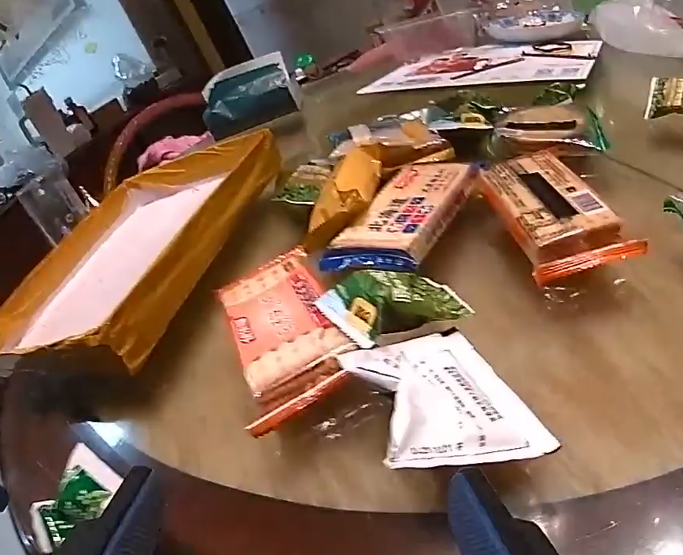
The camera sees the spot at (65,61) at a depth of one hundred forty-two centimetres.
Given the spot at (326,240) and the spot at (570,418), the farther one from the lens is the spot at (326,240).
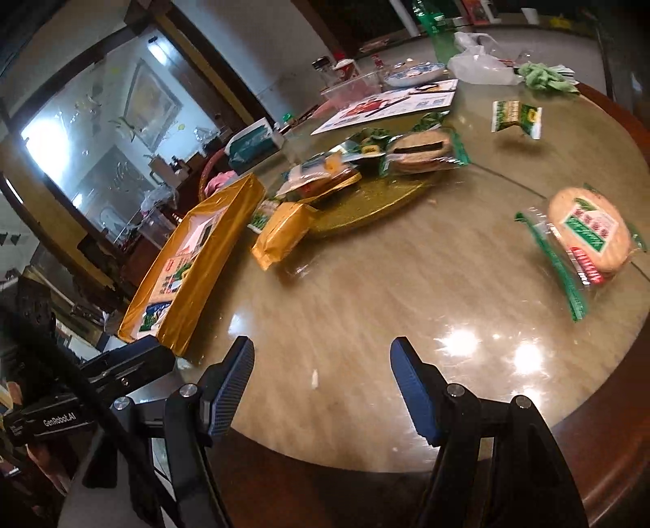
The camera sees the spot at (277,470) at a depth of fifteen centimetres.
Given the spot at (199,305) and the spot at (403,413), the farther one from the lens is the spot at (199,305).
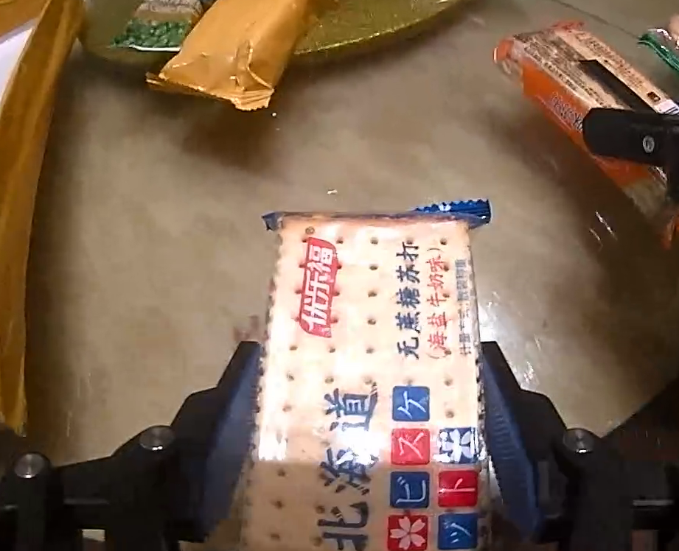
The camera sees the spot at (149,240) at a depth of nineteen centimetres.
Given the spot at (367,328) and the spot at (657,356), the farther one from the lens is the spot at (657,356).
